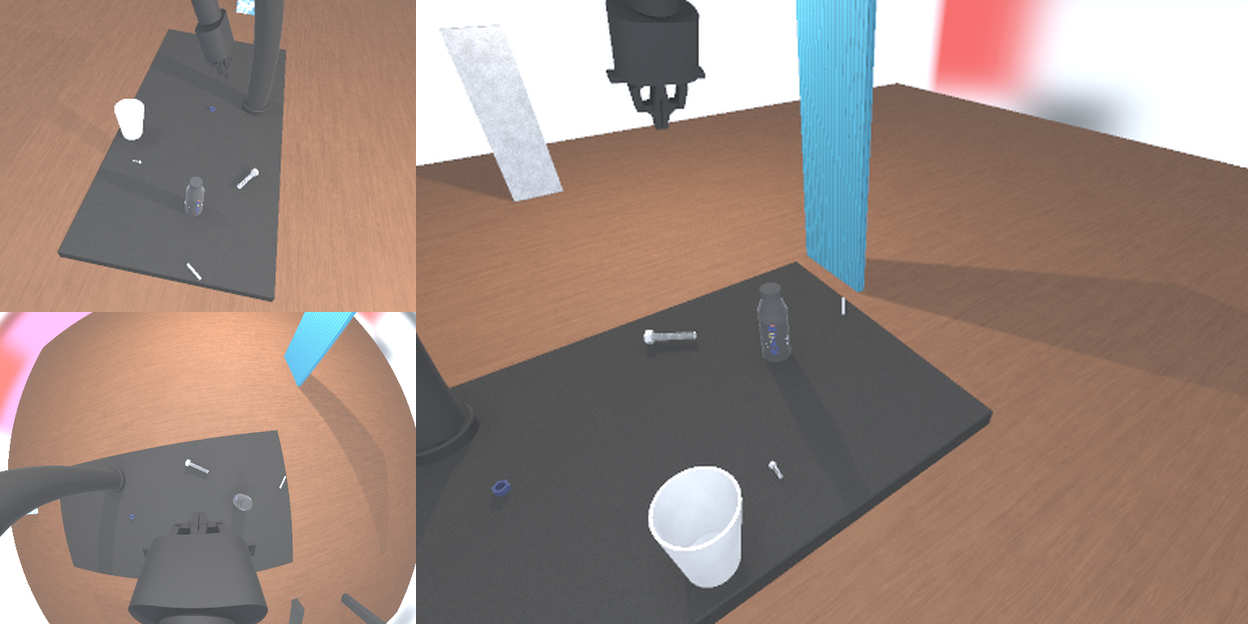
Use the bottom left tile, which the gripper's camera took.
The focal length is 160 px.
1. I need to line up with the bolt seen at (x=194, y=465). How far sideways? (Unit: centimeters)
2 centimeters to the left
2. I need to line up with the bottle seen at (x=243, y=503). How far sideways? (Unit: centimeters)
11 centimeters to the right
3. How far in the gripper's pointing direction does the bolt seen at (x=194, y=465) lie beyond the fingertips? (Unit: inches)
Approx. 14 inches
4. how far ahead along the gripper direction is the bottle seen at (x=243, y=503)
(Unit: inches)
Approx. 8 inches
